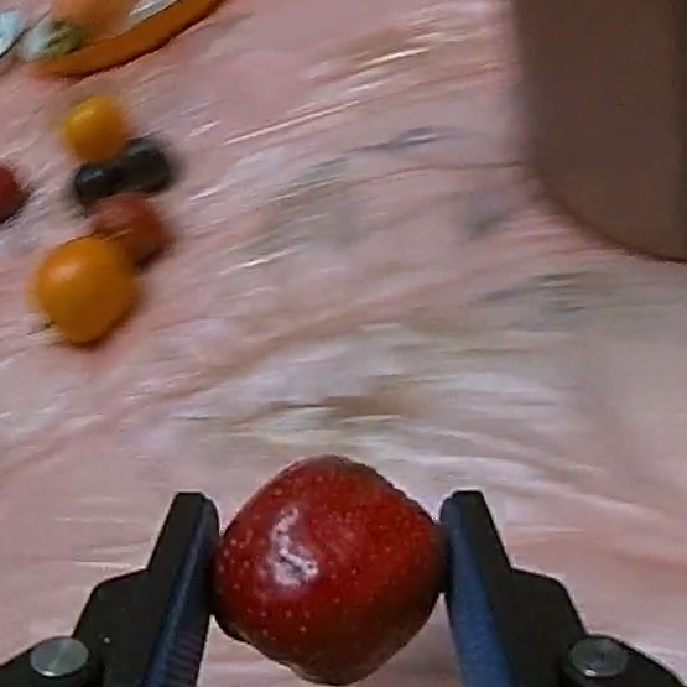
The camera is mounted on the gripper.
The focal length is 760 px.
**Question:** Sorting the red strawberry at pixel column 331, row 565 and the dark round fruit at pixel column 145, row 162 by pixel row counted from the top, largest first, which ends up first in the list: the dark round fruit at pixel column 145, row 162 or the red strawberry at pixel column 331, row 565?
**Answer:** the red strawberry

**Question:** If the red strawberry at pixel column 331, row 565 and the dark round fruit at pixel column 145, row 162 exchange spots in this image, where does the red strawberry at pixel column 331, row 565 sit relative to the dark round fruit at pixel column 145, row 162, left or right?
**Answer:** left

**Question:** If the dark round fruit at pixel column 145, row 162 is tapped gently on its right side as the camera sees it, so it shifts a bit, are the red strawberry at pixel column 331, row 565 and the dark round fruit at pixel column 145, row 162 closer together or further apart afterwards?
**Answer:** further apart

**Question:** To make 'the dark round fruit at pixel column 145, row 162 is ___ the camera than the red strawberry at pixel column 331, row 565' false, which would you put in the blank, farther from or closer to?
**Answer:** closer to

